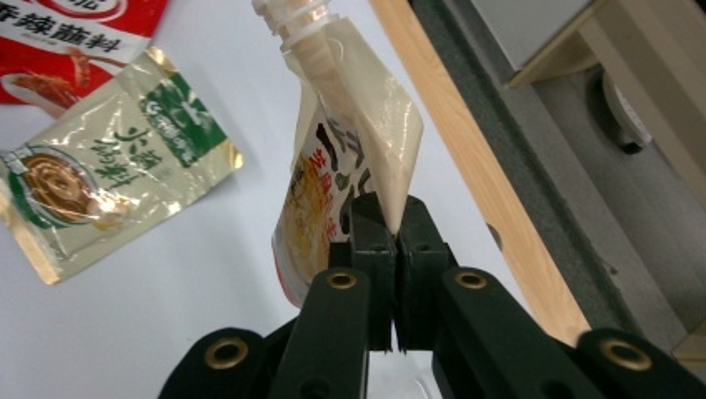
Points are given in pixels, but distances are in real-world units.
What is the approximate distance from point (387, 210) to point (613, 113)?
77.68 inches

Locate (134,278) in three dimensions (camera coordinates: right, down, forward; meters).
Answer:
(-0.178, 0.065, 0.293)

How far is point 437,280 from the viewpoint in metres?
0.077

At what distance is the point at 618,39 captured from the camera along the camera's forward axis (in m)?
1.159

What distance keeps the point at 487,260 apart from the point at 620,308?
1.211 m

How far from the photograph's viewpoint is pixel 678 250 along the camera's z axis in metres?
1.480

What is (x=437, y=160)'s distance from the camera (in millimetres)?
438

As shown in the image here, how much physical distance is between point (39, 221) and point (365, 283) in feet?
1.061

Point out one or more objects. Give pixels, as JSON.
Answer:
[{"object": "spouted sauce pouch", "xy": [350, 135]}]

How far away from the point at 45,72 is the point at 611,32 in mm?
1469

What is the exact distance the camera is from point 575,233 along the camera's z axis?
52.25 inches

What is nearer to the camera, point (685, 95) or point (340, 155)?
point (340, 155)

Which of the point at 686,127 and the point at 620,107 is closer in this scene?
the point at 686,127

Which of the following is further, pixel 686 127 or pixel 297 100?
pixel 686 127

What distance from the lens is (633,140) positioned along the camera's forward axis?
1.582m

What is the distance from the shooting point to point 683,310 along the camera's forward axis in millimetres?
1367

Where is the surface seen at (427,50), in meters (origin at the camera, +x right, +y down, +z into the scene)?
(0.110, -0.220, 0.534)

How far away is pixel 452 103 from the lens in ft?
1.675
